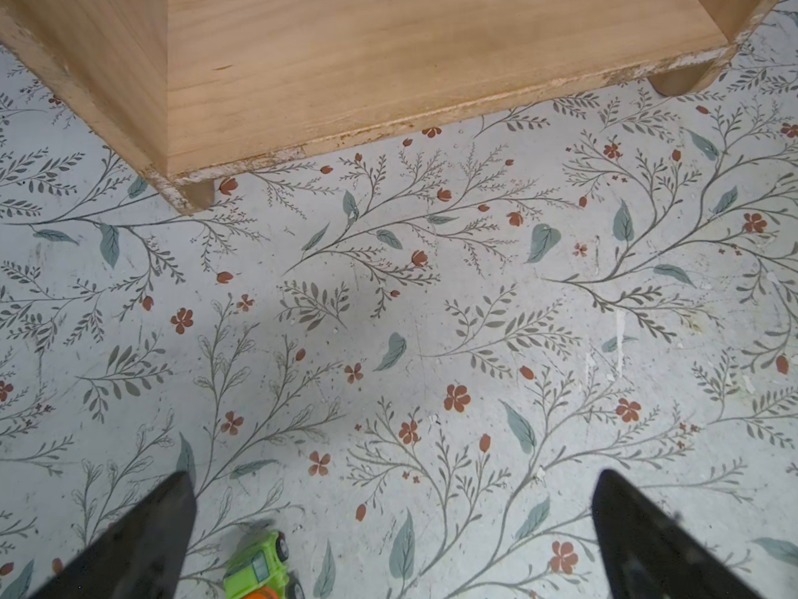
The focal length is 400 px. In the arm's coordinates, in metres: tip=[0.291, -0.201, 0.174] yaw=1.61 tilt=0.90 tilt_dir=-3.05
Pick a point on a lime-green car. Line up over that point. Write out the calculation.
Lime-green car: pixel (258, 568)
Spot straight below the gripper: (408, 475)
Gap right in the image: about -0.078 m
Gap up in the image: about -0.039 m
Image right, in the arm's axes = (cos(yaw), sin(yaw)) = (cos(1.61), sin(1.61)) = (-0.039, 0.999)
Image up, in the arm's axes = (-sin(yaw), cos(yaw)) = (-0.999, -0.039)
Move = gap right * image right + gap up * image up = -0.078 * (-0.039, 0.999) + (-0.039) * (-0.999, -0.039) = (0.042, -0.076) m
Goal = tip + move = (0.291, -0.201) + (0.042, -0.076) = (0.333, -0.277) m
Distance to move = sqrt(0.042^2 + (-0.076)^2) = 0.087 m
Lined up before moving (within 0.02 m)? 0.087 >= 0.02, so no
